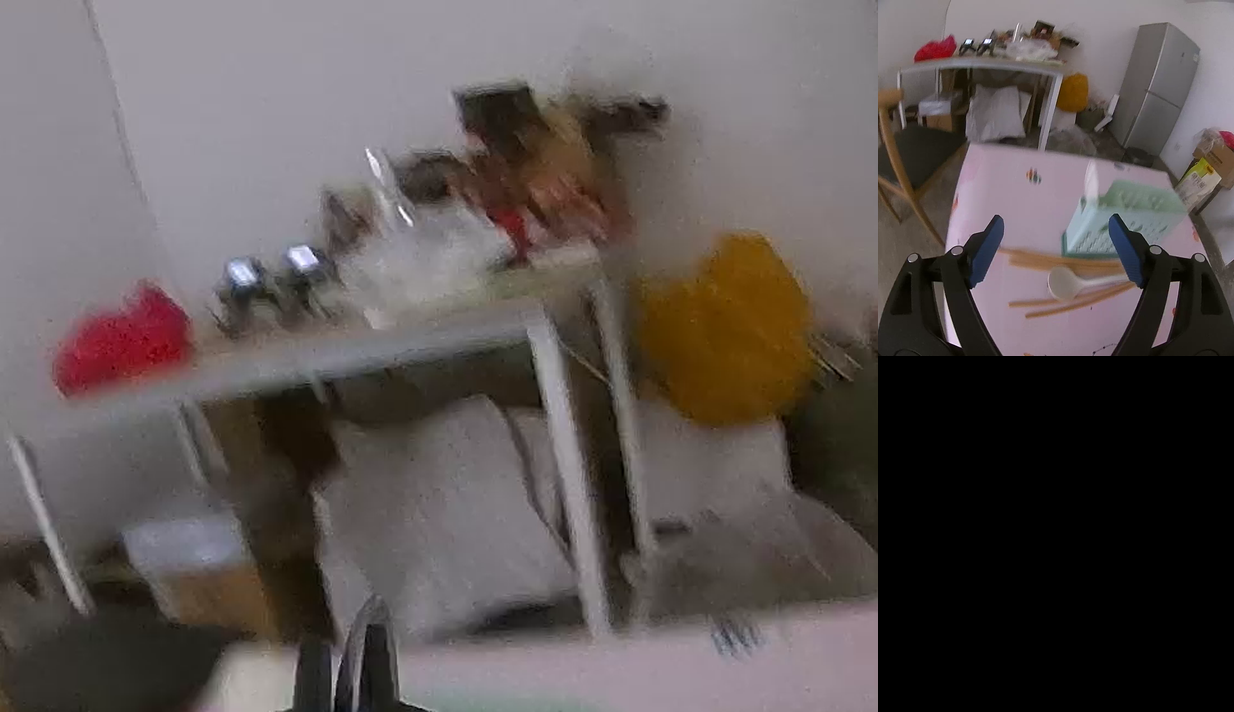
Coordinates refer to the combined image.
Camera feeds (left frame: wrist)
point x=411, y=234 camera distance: 119.2 cm
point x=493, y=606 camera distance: 164.9 cm
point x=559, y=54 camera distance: 211.4 cm
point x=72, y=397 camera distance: 136.3 cm
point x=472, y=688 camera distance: 58.2 cm
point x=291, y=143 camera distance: 244.7 cm
